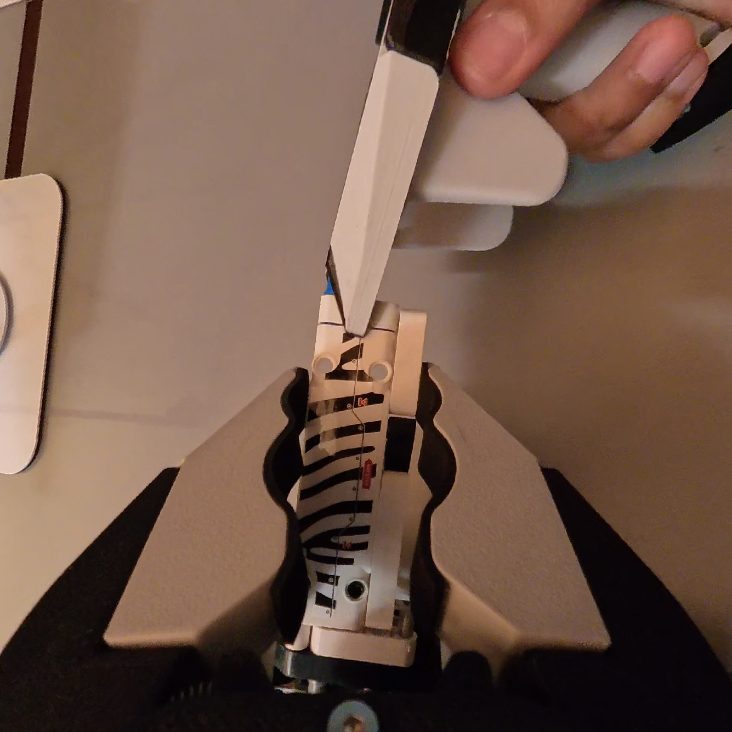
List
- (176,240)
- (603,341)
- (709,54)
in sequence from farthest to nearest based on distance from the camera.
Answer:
(176,240) > (603,341) > (709,54)

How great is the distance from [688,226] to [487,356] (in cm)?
9.4

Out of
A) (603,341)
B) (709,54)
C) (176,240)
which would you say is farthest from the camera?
(176,240)

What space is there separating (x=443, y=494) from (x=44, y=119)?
43.2cm

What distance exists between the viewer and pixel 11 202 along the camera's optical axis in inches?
14.11

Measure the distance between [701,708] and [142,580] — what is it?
81 millimetres

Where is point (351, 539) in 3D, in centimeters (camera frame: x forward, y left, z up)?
(12.2, 0.4, -5.1)

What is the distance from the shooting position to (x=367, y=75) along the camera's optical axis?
0.871 ft

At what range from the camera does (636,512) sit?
18.0 cm

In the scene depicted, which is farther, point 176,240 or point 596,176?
point 176,240

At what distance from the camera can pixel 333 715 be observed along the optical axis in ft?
0.151

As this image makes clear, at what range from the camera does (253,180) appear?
283 mm

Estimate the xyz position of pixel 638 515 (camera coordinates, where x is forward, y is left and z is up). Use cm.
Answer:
(17.9, -11.5, -6.4)

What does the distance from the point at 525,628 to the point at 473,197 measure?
109 mm

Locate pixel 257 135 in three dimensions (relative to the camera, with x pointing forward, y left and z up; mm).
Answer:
(287, 65, 133)

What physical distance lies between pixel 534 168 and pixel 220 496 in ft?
0.392

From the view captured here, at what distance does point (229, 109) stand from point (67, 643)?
31.2cm

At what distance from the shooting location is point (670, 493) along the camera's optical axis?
177 mm

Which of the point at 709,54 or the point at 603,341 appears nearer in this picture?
the point at 709,54

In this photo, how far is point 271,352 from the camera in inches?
10.15

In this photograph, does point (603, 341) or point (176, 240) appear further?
point (176, 240)

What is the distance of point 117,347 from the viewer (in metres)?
0.302

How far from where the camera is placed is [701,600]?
0.165 meters
